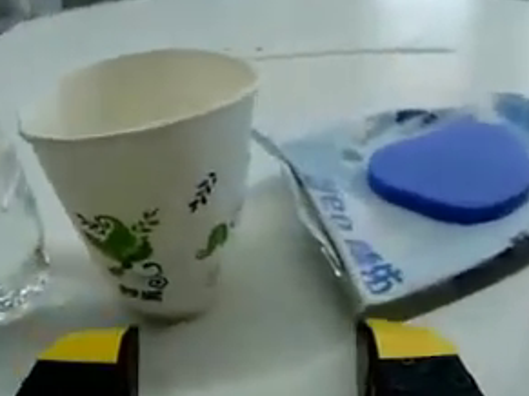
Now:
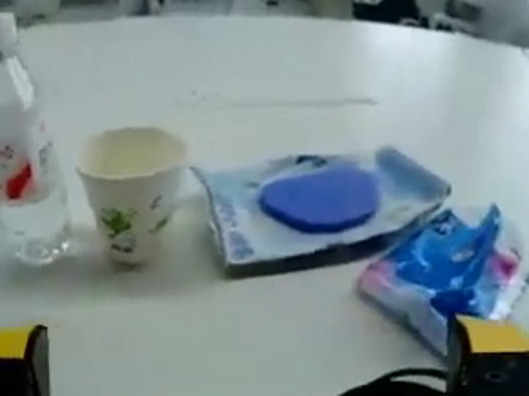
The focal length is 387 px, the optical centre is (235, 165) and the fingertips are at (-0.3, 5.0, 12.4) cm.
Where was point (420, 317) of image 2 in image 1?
out of view
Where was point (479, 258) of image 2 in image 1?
out of view
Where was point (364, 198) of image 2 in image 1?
[516, 163]
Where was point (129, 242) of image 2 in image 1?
[152, 282]
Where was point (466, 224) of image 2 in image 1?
out of view
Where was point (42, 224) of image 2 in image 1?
out of view
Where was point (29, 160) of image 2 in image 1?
out of view
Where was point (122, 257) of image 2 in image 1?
[147, 307]
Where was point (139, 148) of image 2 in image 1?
[164, 73]
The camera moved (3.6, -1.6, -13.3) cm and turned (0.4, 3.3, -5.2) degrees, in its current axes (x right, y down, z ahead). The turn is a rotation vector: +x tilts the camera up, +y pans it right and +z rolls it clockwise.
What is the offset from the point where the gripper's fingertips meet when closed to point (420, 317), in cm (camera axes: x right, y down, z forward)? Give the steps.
Same point in image 1: out of view, so can't triangulate
Estimated depth ≈ 20.3 cm
Right of the camera ≈ 11.3 cm
Down from the camera ≈ 9.3 cm
Offset = (right, down, depth) - fingertips = (11.3, 9.3, 20.3) - (-0.3, 5.0, 12.4) = (11.6, 4.3, 7.9) cm
Would closing now pinch that exact spot? no
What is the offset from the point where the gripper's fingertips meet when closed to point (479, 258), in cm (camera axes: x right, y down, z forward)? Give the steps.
Same point in image 1: out of view, so can't triangulate
Estimated depth ≈ 23.0 cm
Right of the camera ≈ 17.4 cm
Down from the camera ≈ 6.7 cm
Offset = (right, down, depth) - fingertips = (17.4, 6.7, 23.0) - (-0.3, 5.0, 12.4) = (17.7, 1.7, 10.6) cm
Would closing now pinch that exact spot? no
